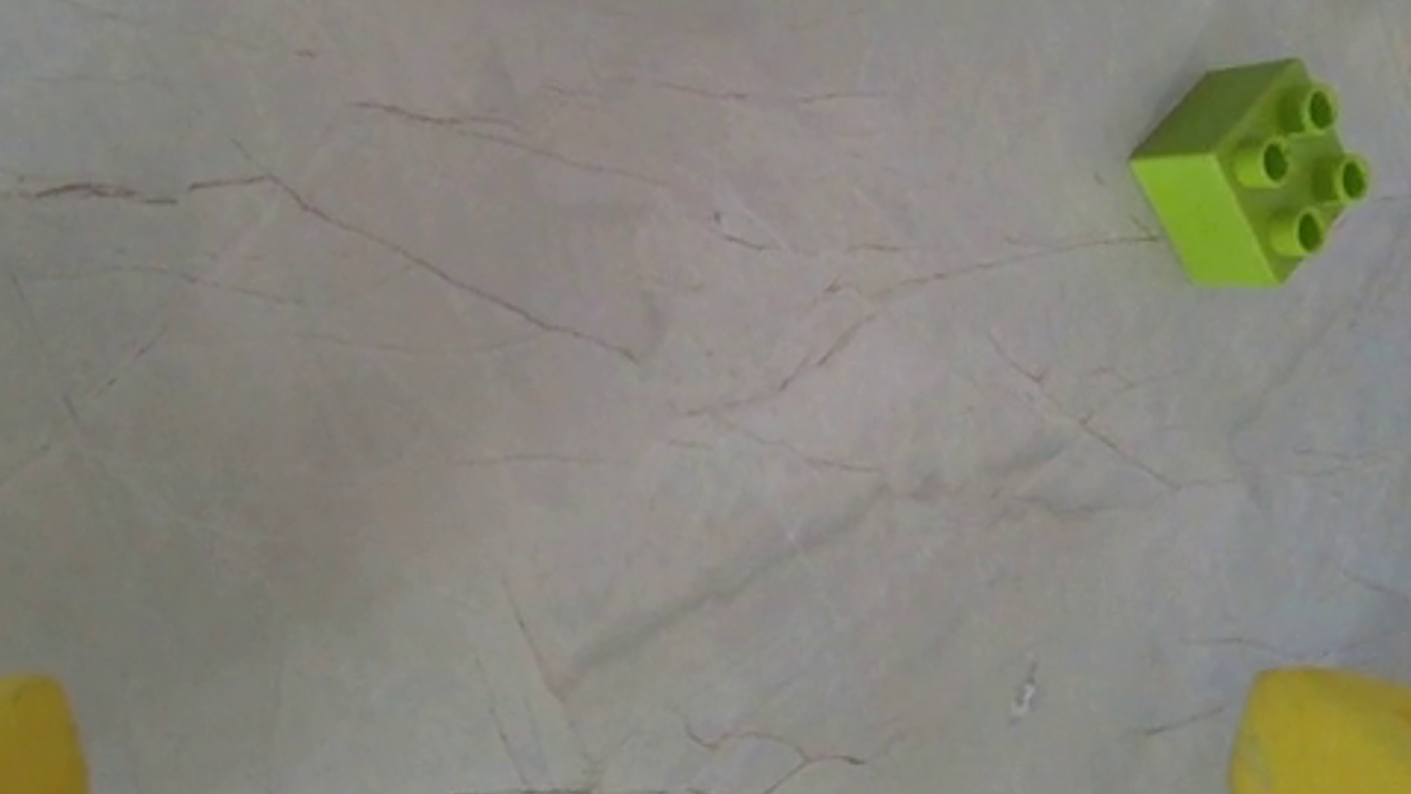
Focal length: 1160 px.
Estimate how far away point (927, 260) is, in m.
0.201
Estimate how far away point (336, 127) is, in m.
0.156
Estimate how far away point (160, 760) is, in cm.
14.8
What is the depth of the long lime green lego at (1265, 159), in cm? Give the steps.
True size ≈ 4.0 cm
Endpoints: (1176, 249), (1334, 91)
Apparent size = √((1334 − 1176)² + (249 − 91)²) = 223 px
Depth = focal length × true size / apparent size = 1160 × 4.0 / 223 = 20.8 cm
